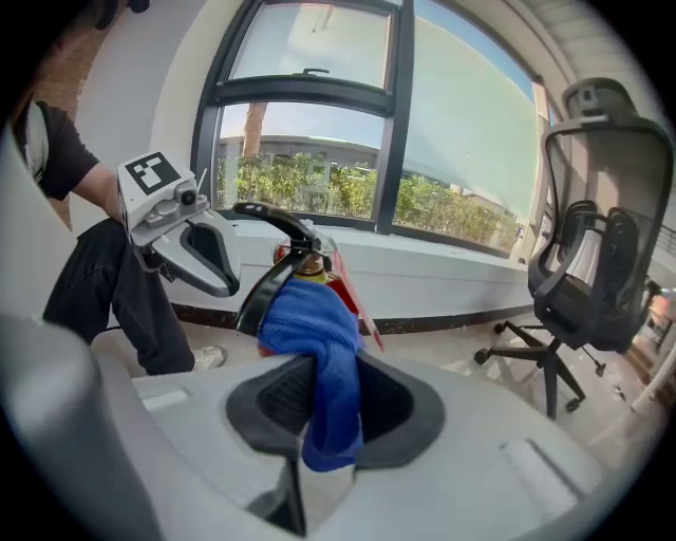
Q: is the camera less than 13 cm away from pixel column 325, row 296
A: Yes.
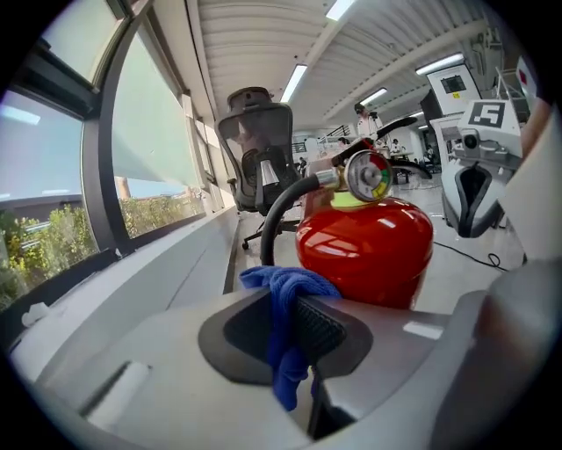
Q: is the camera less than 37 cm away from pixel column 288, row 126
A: No.
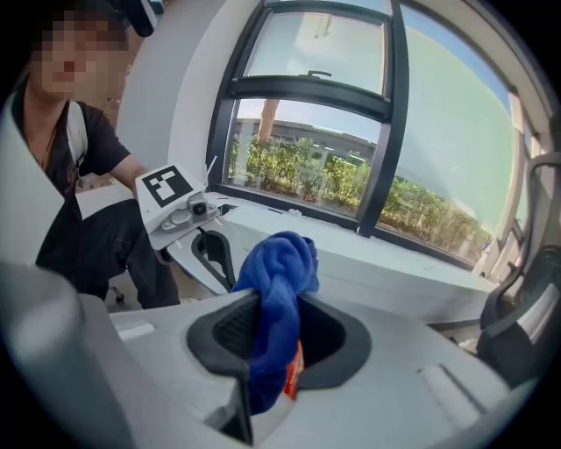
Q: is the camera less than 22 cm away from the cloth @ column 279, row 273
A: Yes.
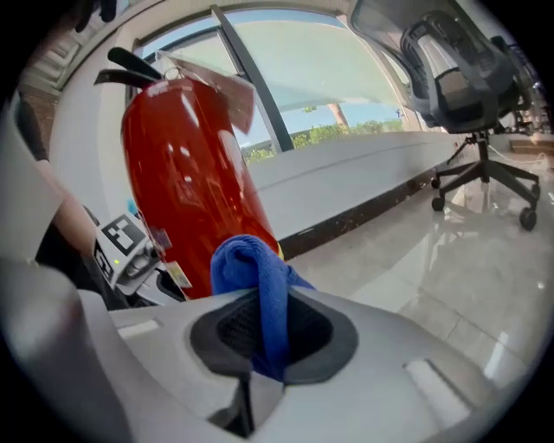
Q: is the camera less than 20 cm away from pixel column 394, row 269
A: No.
